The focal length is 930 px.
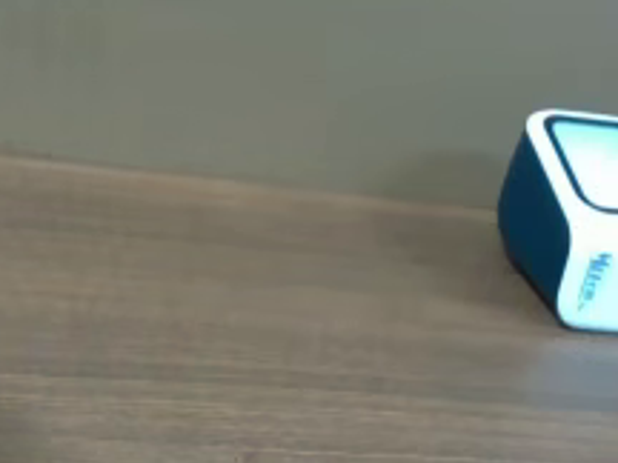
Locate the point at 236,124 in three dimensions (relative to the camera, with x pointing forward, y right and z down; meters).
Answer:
(0.623, -0.050, -0.071)

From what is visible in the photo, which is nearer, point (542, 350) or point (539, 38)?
point (542, 350)

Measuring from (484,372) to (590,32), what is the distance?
266mm

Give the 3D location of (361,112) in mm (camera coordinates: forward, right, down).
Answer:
(636, 32, -78)

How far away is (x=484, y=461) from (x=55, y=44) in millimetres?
357

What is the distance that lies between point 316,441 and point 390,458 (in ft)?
0.107

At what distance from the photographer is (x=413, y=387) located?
1.514 ft

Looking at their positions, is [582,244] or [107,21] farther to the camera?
[107,21]

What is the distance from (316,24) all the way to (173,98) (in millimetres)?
101

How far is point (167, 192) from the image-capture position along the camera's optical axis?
595 millimetres

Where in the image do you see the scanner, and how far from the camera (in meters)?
(610,224), 0.536 meters

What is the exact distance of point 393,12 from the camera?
1.997 feet

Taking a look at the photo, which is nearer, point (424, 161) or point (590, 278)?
point (590, 278)

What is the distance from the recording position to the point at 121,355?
42.6 centimetres

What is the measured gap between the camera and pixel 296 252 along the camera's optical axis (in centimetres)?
56.0

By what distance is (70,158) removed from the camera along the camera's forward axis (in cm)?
61.0

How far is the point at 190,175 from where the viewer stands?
2.068 feet

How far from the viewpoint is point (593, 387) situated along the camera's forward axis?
50.1 centimetres
